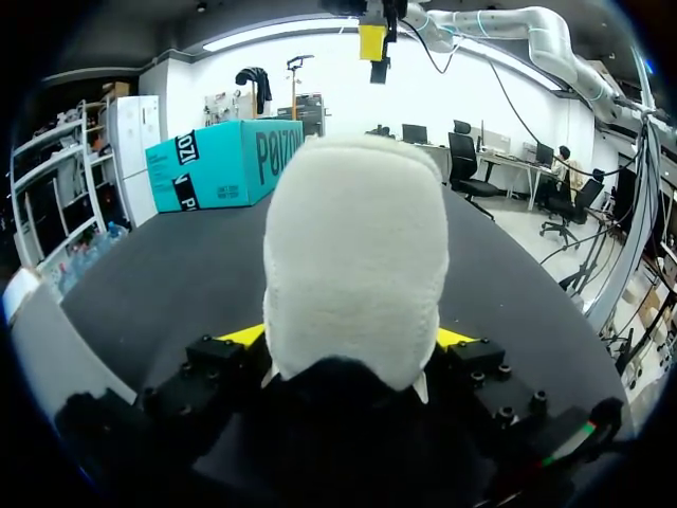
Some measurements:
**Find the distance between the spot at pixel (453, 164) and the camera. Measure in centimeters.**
It's 205.6 centimeters away.

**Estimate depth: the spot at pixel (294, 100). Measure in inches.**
Roughly 80.6 inches from the viewpoint.

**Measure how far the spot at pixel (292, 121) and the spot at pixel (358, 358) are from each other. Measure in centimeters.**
Just about 63.8 centimeters.

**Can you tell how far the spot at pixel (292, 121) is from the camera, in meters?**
About 0.541 meters from the camera.

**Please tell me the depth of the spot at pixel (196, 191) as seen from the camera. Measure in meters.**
I'd estimate 0.357 meters.

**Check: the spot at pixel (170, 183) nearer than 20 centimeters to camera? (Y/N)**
N

